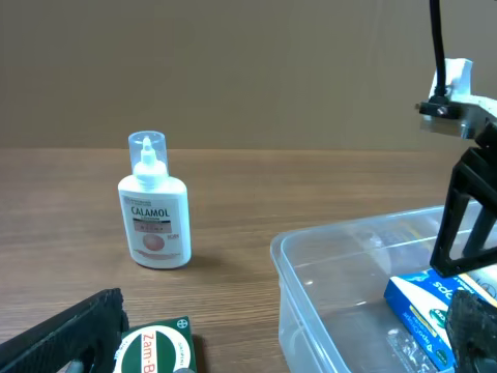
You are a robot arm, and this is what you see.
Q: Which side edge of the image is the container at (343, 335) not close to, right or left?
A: left
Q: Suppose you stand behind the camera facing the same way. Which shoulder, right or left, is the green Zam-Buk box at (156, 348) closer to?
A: left
